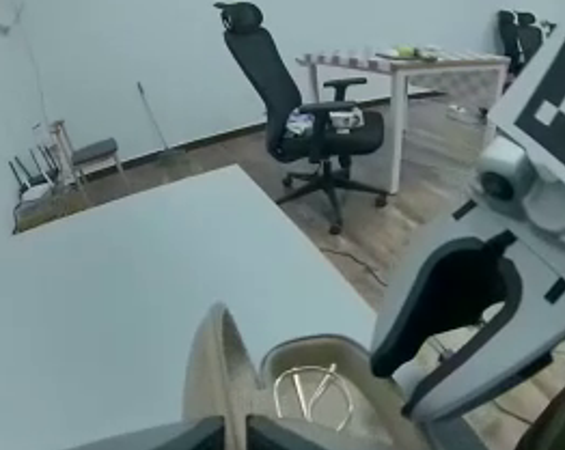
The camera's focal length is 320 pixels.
<question>What's the depth to the point at (525, 278)?</question>
<answer>0.4 ft</answer>
<question>How far off is the point at (412, 119) from whoever took this picture?</question>
<answer>10.3 ft</answer>
<question>Going by depth from the camera, is the point at (171, 74) the nearer one relative to the point at (382, 330)? Return a boolean.</question>
<answer>false</answer>
<question>distance from camera to the point at (354, 265)?</question>
<answer>4.8 ft</answer>
<question>Give the depth of the point at (266, 100) relative to the camera.</question>
<answer>5.0 ft</answer>
